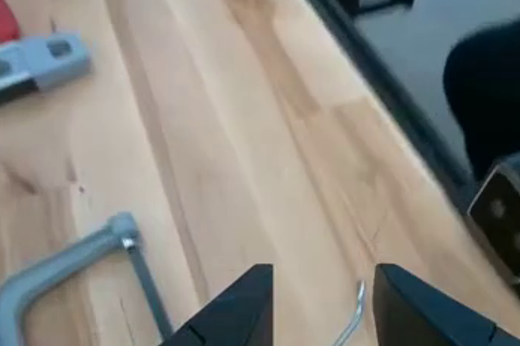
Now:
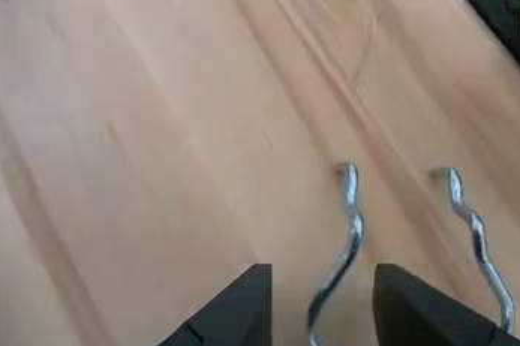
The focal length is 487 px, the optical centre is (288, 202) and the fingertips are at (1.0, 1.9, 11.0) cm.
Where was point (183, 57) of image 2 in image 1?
[282, 214]
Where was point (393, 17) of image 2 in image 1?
[400, 204]
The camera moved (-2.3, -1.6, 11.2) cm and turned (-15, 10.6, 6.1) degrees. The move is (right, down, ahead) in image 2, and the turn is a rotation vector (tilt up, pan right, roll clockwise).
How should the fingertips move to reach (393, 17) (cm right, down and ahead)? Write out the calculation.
Same point in image 1: (400, 204)
Lens distortion: small
Without the rotation = (400, 204) rotated by (15, -10.6, -6.1) degrees = (303, 68)
Parallax in x = 303 - 393 = -90 px
Pixels from centre = 303 - 288 = 15 px
Depth = (focal length * move right - pixels from centre * move ahead) / parallax = (487 * (-2.3) - 15 * 11.2) / (-90) = (-1120.1 - 168) / (-90) = -1288.1 / (-90) = 14.3 cm
Right of the camera = (x - centre x) * depth / focal length = (393 - 288) * 14.3 / 487 = 3.1 cm
Down from the camera = (y - centre y) * depth / focal length = (17 - 202) * 14.3 / 487 = -5.4 cm
From the fingertips = (right, down, depth) - fingertips = (3.1, -5.4, 14.3) - (1.0, 1.9, 11.0) = (2.1, -7.3, 3.3) cm
Between the fingers? no
